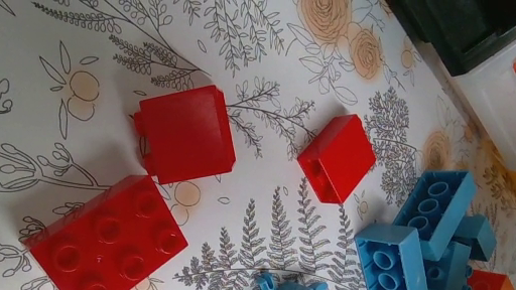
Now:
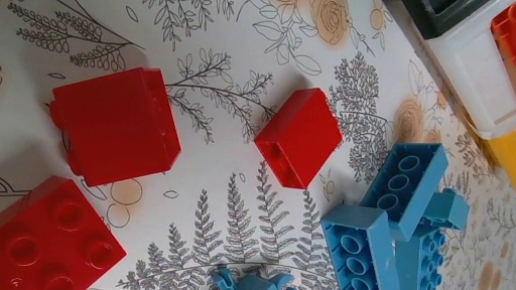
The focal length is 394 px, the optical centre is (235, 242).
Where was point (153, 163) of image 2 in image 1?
[215, 167]
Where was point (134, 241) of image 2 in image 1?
[191, 238]
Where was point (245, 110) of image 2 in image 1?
[290, 131]
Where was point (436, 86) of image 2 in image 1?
[463, 120]
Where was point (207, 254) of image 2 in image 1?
[251, 258]
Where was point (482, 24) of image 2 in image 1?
[505, 63]
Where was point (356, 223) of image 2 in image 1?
[388, 238]
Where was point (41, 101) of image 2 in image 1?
[126, 112]
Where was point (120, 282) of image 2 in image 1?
[176, 275]
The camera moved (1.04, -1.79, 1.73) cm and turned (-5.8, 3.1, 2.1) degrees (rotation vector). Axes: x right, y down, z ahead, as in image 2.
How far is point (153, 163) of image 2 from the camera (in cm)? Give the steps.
Same point in image 1: (215, 167)
Lens distortion: small
Without the rotation = (215, 167) rotated by (5.8, -3.1, -2.1) degrees = (189, 125)
Disparity in y = 125 - 163 = -38 px
Pixels from centre = 125 - 242 = -117 px
Depth = (focal length * move down - pixels from centre * move ahead) / disparity = (394 * (-1.79) - (-117) * 1.73) / (-38) = (-705.26 - (-202.41)) / (-38) = -502.85 / (-38) = 13.2 cm
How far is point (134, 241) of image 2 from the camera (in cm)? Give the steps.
Same point in image 1: (191, 238)
Lens distortion: small
Without the rotation = (191, 238) rotated by (5.8, -3.1, -2.1) degrees = (168, 200)
Disparity in y = 200 - 241 = -41 px
Pixels from centre = 200 - 242 = -42 px
Depth = (focal length * move down - pixels from centre * move ahead) / disparity = (394 * (-1.79) - (-42) * 1.73) / (-41) = (-705.26 - (-72.66)) / (-41) = -632.6 / (-41) = 15.4 cm
